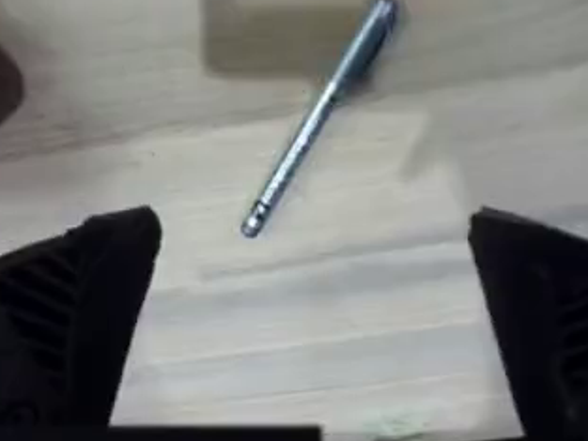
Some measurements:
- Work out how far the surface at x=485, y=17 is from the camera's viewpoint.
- 30.2 centimeters
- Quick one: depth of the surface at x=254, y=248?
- 37.5 centimeters
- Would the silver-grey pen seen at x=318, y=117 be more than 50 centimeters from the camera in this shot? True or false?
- false
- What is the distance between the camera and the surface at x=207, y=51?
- 31.8 centimeters
